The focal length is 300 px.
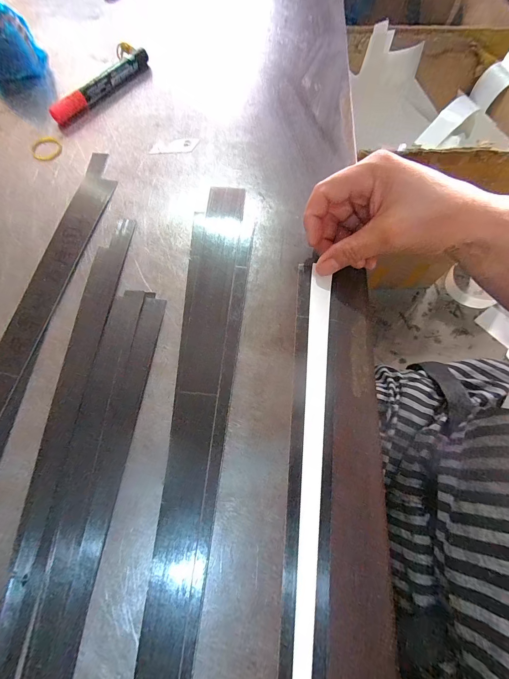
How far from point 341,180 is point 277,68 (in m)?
0.267

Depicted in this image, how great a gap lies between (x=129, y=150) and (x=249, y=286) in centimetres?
20.3

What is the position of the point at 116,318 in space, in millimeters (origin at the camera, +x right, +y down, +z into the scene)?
(-111, -17, 240)

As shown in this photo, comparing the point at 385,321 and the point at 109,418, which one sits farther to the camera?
the point at 385,321

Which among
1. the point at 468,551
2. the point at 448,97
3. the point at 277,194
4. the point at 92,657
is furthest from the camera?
the point at 448,97

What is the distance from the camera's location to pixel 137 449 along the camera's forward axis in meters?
0.206

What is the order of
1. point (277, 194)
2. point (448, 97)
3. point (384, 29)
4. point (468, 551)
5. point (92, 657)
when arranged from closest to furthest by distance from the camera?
point (92, 657)
point (468, 551)
point (277, 194)
point (384, 29)
point (448, 97)

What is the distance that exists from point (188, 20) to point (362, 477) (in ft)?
2.411

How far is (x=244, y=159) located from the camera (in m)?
0.305

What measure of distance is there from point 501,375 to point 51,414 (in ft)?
1.637

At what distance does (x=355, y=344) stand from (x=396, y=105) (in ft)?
3.832

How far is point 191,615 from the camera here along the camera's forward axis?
174 mm

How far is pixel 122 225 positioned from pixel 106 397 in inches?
6.13

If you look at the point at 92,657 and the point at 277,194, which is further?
the point at 277,194

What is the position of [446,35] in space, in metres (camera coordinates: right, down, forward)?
(0.537, -0.851, 0.837)

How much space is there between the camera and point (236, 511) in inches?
7.62

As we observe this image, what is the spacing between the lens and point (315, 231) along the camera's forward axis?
0.239 m

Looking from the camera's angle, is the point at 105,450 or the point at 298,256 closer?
the point at 105,450

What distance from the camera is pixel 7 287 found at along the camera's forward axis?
249 millimetres

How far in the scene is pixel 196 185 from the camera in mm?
290

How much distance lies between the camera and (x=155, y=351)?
0.231 meters

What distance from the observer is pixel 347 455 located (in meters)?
0.205

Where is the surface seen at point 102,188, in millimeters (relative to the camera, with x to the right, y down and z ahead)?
(-146, -145, 288)
